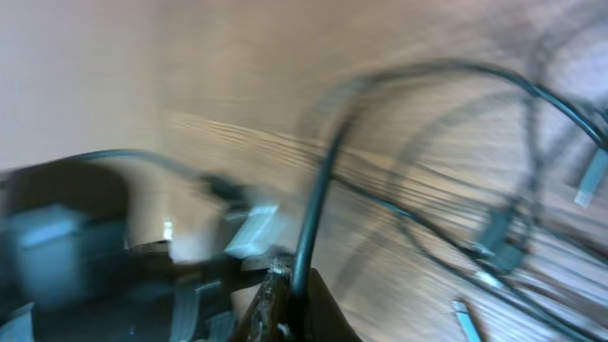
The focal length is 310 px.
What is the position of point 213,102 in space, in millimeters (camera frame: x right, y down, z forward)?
(-167, -128, 585)

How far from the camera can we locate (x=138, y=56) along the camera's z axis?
0.780m

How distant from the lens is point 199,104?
0.646 metres

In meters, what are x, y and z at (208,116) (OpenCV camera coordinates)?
(-0.184, -0.105, 0.611)

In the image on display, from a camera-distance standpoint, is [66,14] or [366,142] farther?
[66,14]

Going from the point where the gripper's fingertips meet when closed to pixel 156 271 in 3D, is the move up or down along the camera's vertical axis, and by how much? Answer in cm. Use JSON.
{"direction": "down", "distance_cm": 3.3}

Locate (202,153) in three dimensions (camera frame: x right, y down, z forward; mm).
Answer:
(-207, -34, 647)

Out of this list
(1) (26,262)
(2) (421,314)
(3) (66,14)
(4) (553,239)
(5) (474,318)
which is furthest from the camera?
(3) (66,14)

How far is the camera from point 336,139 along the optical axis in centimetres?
32.5

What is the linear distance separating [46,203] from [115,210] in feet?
0.094

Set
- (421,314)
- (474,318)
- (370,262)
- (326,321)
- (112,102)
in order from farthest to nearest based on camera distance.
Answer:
(112,102)
(370,262)
(421,314)
(474,318)
(326,321)

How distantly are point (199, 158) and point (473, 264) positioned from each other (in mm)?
569

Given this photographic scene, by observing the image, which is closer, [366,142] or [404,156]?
[404,156]

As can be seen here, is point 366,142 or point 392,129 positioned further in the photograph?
point 366,142

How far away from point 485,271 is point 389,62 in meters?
0.182

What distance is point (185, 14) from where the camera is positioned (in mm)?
687

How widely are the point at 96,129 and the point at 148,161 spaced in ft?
0.478

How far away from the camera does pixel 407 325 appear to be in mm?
269

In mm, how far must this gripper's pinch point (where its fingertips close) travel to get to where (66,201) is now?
125

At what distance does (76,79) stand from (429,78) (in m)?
0.798

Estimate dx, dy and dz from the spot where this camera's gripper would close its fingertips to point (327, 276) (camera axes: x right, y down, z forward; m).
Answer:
(0.030, 0.088, 0.256)

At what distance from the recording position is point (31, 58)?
657 mm

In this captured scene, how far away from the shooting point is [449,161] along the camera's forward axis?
23.1cm

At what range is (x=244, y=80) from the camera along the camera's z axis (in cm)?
48.2

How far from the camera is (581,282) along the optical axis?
0.573 ft

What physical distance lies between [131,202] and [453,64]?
0.757 feet

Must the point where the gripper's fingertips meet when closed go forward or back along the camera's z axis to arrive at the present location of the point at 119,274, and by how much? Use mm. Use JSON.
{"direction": "forward", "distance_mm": 77}
